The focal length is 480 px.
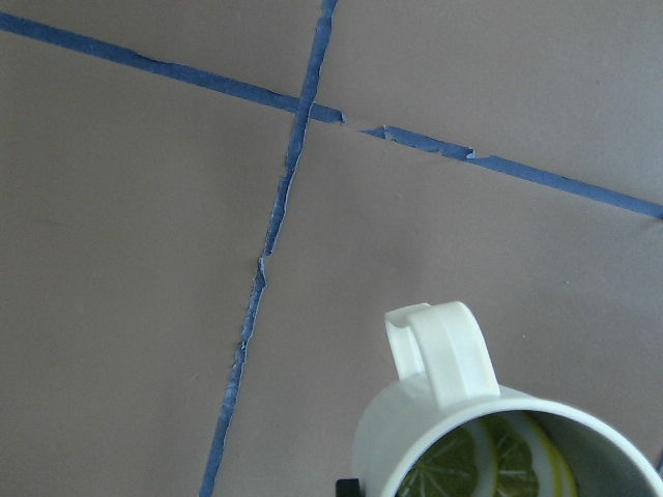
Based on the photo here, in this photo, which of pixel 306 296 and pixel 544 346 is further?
pixel 544 346

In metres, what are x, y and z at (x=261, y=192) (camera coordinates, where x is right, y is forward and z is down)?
(-0.048, 0.327, -0.040)

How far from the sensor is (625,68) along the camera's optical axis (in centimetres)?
34.7

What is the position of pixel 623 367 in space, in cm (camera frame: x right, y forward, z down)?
(24.7, 40.7, 9.8)

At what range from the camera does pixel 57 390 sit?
1.099ft

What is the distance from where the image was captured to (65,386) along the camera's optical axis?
33.5 centimetres

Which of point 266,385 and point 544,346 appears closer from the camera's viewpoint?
point 266,385

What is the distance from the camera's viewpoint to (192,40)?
299 millimetres

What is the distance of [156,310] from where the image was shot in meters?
0.333

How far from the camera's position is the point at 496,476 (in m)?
0.191

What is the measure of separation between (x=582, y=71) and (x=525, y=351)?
21.5 cm

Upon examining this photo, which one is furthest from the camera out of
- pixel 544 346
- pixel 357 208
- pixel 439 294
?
pixel 544 346

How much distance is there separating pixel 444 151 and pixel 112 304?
25.3cm

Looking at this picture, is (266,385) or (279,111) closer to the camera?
(279,111)

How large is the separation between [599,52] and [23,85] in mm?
383

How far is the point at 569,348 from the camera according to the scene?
15.51 inches

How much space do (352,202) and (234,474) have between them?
0.749 ft

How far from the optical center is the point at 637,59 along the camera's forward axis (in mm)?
347

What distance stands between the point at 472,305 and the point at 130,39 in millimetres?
299

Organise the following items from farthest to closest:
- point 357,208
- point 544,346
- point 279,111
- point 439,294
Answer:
point 544,346
point 439,294
point 357,208
point 279,111

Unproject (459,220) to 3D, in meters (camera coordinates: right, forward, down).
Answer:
(0.093, 0.354, -0.023)

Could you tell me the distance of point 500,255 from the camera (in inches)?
14.39

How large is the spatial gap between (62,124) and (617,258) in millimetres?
412
